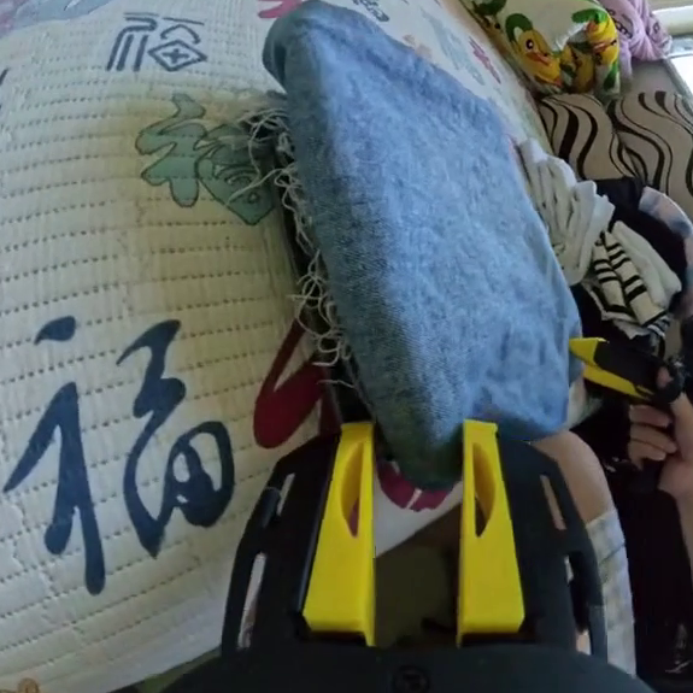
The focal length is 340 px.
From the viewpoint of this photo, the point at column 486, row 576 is 5.6 centimeters away.
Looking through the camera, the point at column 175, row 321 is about 17.0 centimeters away.
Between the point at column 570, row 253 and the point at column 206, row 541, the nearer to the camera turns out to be the point at column 206, row 541.
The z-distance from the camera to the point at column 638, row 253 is 48.9 centimeters.
